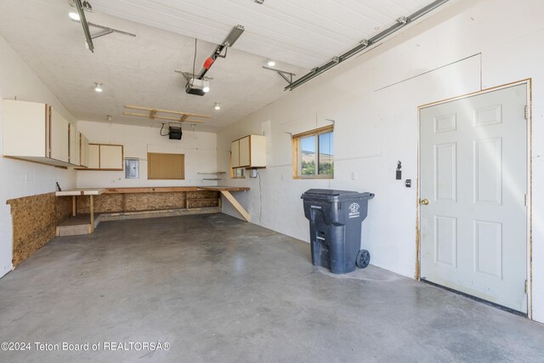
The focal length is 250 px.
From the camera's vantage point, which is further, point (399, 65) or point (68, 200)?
point (68, 200)

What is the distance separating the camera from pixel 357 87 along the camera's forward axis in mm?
3674

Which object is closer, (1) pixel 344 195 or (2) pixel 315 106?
(1) pixel 344 195

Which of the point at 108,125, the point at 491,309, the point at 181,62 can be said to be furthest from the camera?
the point at 108,125

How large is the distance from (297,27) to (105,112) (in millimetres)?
6136

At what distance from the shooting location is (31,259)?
3.76 metres

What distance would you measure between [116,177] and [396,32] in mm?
8446

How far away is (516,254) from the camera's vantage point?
87.0 inches

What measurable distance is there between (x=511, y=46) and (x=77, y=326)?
437 cm

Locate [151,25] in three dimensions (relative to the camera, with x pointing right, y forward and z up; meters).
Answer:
(-1.27, 2.67, 1.65)

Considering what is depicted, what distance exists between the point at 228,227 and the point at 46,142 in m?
3.85

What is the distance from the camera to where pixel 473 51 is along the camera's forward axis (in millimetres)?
2445

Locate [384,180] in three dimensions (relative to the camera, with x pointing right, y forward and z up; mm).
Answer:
(1483, 3324, 11)

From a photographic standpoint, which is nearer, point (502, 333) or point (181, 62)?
point (502, 333)

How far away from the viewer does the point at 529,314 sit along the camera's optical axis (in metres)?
2.13

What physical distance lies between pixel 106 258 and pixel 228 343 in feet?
9.70

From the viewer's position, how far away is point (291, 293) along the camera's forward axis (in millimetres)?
2658

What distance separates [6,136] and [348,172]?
4.55 metres

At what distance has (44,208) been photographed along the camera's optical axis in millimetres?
4566

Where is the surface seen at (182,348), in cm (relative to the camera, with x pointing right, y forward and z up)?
(-64, 179, -118)

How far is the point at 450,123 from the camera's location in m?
2.64

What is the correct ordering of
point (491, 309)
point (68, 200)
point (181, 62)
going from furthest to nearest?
point (68, 200) → point (181, 62) → point (491, 309)

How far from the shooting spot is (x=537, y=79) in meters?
2.07
